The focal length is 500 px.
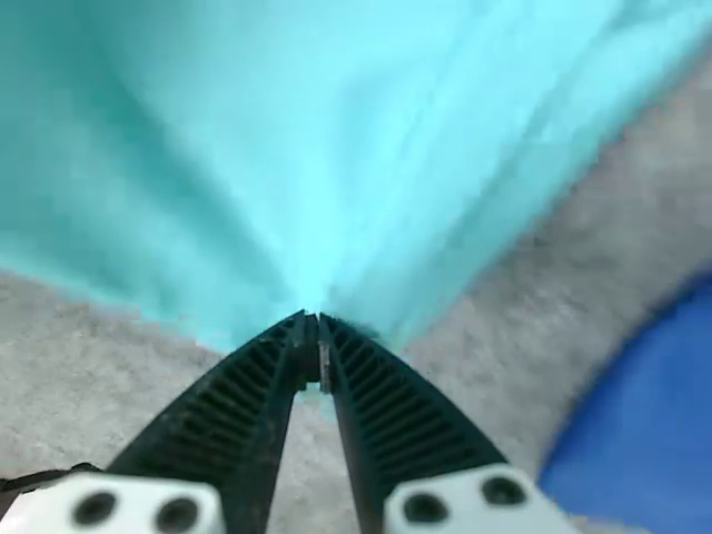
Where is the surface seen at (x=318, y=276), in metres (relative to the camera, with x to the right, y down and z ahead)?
(-0.009, 0.005, 0.151)

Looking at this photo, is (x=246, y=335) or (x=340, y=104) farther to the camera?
(x=246, y=335)

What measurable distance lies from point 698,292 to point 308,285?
10.7cm

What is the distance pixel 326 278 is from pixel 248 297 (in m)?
0.027

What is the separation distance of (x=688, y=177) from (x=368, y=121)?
8.0 cm

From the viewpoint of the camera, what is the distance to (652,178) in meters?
0.126

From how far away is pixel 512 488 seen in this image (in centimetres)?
7.9

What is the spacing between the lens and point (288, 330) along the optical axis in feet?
0.411

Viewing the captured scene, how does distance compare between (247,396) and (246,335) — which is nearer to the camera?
(247,396)

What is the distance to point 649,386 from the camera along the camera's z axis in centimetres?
14.4

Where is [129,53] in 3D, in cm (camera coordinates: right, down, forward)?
(-5.5, -5.2, 12.7)

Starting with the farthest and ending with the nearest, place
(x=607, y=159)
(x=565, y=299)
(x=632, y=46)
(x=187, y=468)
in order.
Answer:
(x=565, y=299) → (x=607, y=159) → (x=632, y=46) → (x=187, y=468)

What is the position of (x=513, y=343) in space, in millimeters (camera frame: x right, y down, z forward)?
(52, 26, 160)

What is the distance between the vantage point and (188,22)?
0.120m

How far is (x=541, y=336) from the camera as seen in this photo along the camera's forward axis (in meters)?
0.157

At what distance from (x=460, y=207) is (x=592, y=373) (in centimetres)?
7.7

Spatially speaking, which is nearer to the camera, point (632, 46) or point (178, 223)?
point (632, 46)

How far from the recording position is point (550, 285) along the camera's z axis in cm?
14.7

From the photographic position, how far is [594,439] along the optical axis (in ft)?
0.506

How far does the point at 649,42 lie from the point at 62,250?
0.168m

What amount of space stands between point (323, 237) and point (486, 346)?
2.53 inches

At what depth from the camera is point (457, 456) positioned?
0.086m

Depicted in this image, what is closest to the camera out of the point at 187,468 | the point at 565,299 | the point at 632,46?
the point at 187,468
